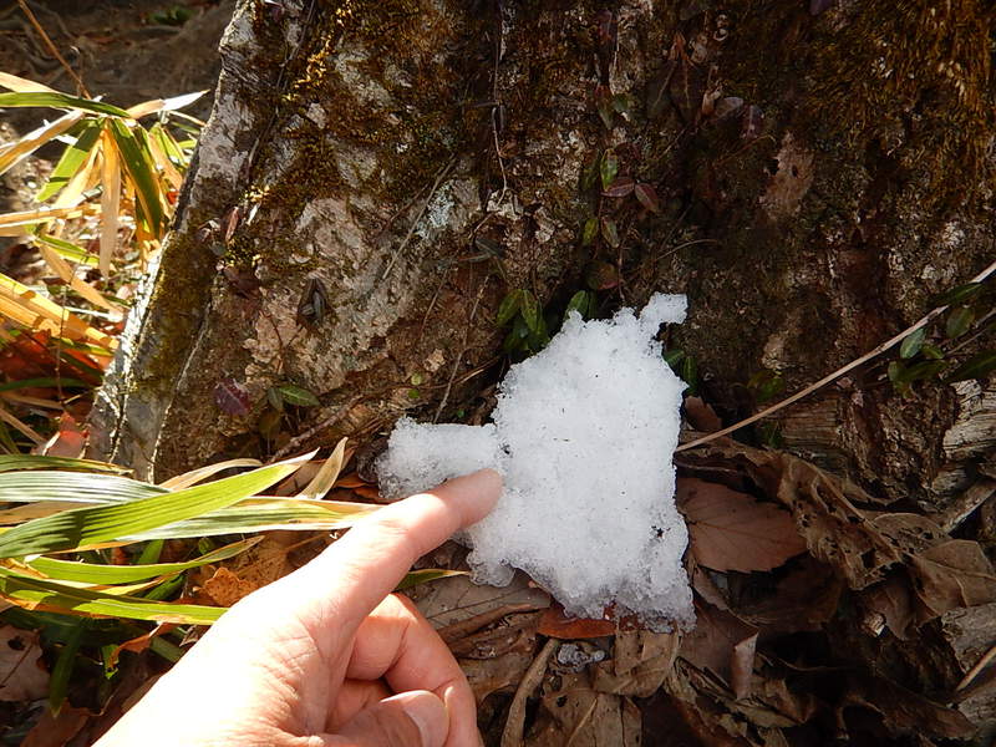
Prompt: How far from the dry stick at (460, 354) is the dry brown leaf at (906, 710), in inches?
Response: 9.6 inches.

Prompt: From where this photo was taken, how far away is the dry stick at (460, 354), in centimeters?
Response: 30.9 centimeters.

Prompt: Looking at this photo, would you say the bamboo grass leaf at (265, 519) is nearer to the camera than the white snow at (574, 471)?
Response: Yes.

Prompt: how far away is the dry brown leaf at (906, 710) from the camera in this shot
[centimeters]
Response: 29.5 centimeters.

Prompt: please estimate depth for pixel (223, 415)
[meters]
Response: 0.299 meters.

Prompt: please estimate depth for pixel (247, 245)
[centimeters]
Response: 27.8 centimeters.

